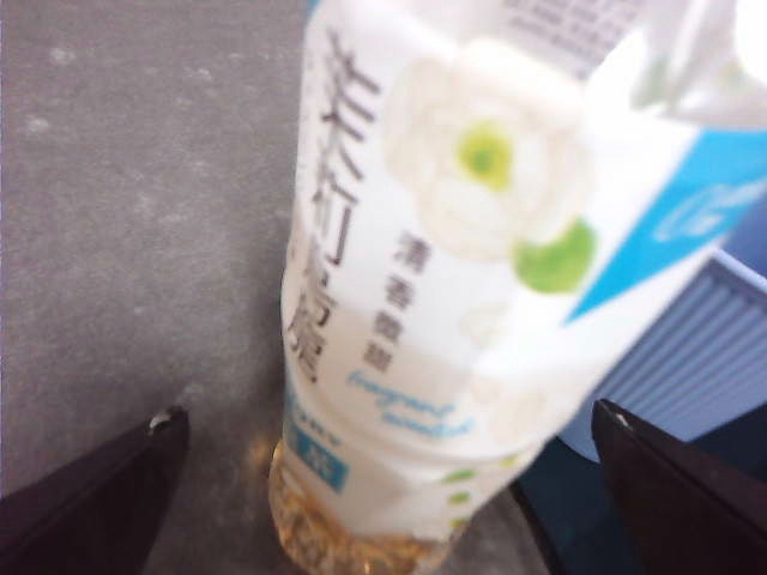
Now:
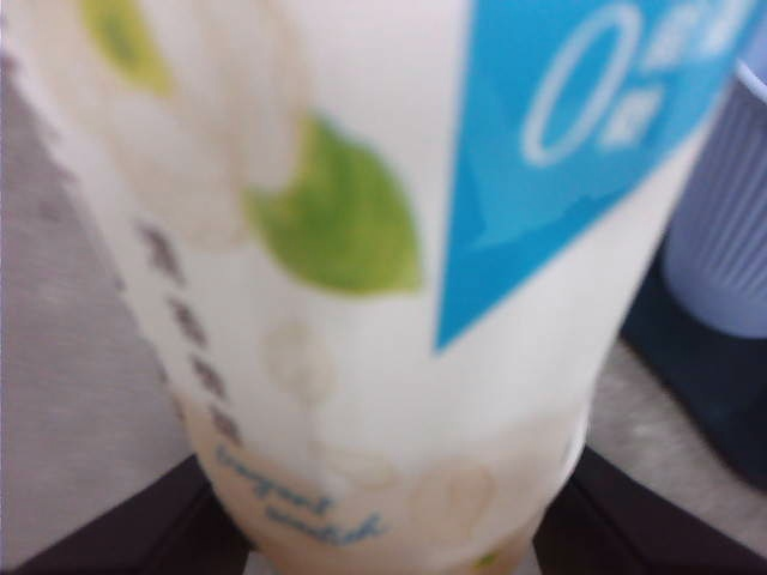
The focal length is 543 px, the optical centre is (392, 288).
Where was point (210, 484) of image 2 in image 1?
on the gripper
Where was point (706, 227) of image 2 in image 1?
hidden
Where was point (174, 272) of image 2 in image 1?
moved
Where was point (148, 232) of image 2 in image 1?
moved
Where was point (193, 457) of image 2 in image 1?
on the gripper
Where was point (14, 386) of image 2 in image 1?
out of view
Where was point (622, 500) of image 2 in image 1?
on the gripper
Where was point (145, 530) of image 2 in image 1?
on the gripper
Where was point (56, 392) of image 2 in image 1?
out of view
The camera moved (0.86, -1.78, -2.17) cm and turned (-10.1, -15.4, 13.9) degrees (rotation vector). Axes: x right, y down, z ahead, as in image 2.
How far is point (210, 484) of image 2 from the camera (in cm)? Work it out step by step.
Same point in image 1: it moves with the camera, so can't triangulate
Depth by eye ≈ 8.7 cm
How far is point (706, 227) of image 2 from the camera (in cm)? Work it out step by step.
Same point in image 1: hidden, so can't triangulate
Depth by eye ≈ 16.8 cm
